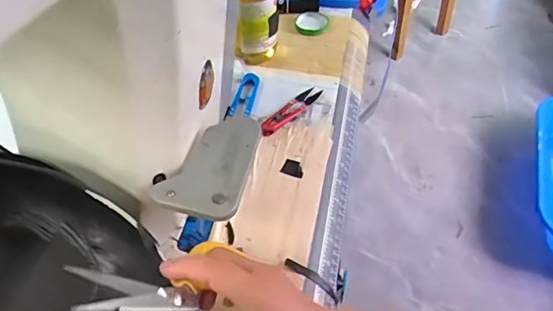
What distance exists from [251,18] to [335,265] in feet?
1.028

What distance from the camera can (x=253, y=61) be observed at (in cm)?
66.3

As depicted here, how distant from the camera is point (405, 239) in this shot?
132.5cm

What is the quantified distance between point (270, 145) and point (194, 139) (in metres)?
0.138

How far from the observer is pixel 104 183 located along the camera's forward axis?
394mm

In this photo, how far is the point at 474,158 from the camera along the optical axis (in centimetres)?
160.4

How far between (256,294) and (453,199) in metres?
1.302

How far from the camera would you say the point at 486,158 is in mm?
1596

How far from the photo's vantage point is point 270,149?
1.759 ft

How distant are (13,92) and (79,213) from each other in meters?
0.100

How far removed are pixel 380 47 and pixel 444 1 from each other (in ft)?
1.084

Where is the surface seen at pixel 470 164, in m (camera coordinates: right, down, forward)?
(0.636, 0.031, 1.591)

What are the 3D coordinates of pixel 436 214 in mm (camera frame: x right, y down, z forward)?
(471, 174, 1428)

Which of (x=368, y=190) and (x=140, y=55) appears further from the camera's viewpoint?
(x=368, y=190)

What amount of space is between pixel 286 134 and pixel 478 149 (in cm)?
125.5

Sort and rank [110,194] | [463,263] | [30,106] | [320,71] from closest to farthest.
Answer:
[30,106]
[110,194]
[320,71]
[463,263]

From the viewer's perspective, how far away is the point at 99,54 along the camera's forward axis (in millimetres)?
297

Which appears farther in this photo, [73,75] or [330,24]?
[330,24]

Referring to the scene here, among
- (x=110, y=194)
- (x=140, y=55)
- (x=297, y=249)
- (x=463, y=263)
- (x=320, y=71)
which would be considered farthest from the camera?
(x=463, y=263)

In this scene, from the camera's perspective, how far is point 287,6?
714mm

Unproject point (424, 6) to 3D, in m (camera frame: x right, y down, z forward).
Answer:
(0.594, -0.600, 1.955)

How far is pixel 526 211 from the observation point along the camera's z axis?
144.3 cm
